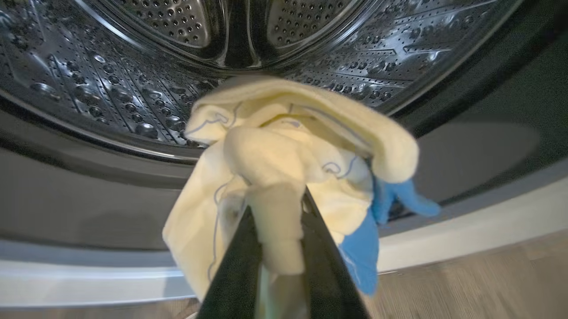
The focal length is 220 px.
Query: Figure out whether the surface at [108, 297] or the surface at [90, 262] is nearer the camera.
Result: the surface at [90, 262]
Query: Find the depth of the surface at [167, 171].
Result: 7.5 inches
Query: Is the surface at [161, 198] or is the surface at [71, 208] the farther one from the camera?
Result: the surface at [161, 198]
Query: From the camera, how far is the washing machine @ [88, 279]?
Result: 6.9 inches
